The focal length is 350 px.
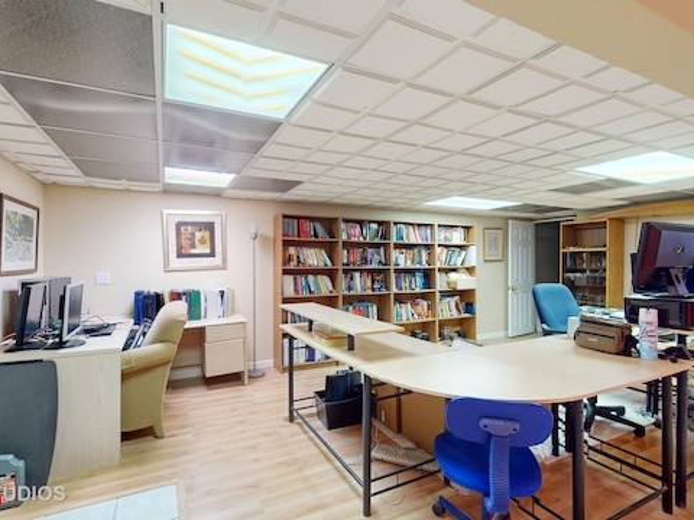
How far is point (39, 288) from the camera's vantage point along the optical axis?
8.22 ft

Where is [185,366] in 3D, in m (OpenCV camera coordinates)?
(-1.94, 1.27, 4.03)

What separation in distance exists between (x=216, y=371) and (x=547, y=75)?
3777mm

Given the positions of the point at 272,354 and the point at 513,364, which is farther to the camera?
the point at 272,354

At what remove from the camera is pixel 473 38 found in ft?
4.50

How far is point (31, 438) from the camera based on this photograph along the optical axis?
2033mm

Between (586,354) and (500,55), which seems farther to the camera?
(586,354)

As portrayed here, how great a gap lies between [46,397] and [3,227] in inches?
54.6

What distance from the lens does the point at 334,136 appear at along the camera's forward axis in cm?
236

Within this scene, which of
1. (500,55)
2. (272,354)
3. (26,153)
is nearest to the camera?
(500,55)

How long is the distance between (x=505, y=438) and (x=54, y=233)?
4.34 meters

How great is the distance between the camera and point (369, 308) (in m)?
5.11

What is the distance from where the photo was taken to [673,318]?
2.26 metres

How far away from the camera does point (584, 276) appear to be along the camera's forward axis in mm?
6019

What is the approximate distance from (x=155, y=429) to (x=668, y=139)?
4324 mm

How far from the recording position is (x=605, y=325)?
234cm

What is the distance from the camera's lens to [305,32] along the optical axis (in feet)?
4.18

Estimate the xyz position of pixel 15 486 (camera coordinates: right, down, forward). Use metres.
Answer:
(-1.95, 1.32, 1.90)

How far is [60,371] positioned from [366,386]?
1991mm

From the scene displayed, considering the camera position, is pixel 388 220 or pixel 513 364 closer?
pixel 513 364

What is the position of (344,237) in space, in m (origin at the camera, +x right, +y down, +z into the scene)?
(-0.06, -0.31, 4.92)

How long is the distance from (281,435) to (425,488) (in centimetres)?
119

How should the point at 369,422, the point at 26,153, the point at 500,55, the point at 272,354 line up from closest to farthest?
the point at 500,55 → the point at 369,422 → the point at 26,153 → the point at 272,354
